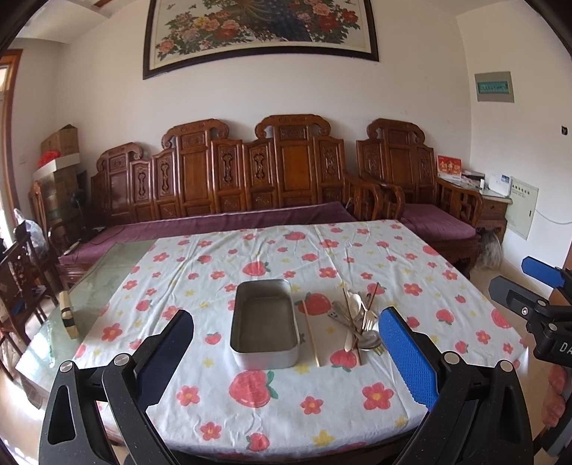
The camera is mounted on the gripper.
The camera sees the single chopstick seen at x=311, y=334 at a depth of 0.43 m.
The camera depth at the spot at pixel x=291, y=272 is 0.65 m.
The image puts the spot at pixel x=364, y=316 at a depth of 0.42 m.
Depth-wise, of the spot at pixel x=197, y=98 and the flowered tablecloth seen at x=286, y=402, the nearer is the flowered tablecloth seen at x=286, y=402.
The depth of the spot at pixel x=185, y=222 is 1.40 m.
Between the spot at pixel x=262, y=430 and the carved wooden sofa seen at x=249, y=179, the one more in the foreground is the spot at pixel x=262, y=430.
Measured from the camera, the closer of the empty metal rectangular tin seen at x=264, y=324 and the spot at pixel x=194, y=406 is the spot at pixel x=194, y=406.
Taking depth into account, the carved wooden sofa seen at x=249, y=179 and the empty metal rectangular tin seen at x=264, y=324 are 1.21 m apart.
